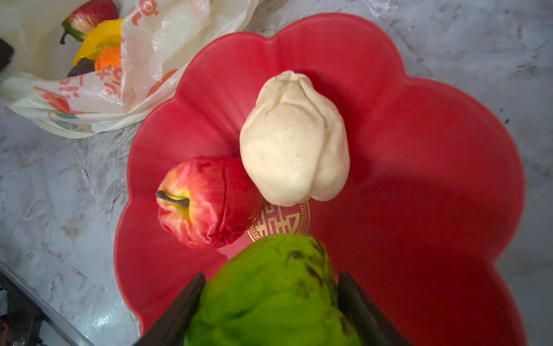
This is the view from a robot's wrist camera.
In this photo, does point <501, 242> lie less than 0.04 meters from the point the shot was taken from? Answer: No.
Camera-to-red plate at <418, 149> range? Answer: 0.109 meters.
Can you tell if the green fruit at <269, 299> is more than 0.1 meters away from the camera? Answer: No.
Distance from camera: which is greater, the beige pear at <294, 141> or the strawberry at <89, 16>? Answer: The strawberry.
Determine whether point <98, 244> or the apple at <206, 203> is closer to the camera. Answer: The apple at <206, 203>.
Next, the distance between the strawberry at <89, 16> and the red plate at <418, 149>. Answer: 0.381 meters.
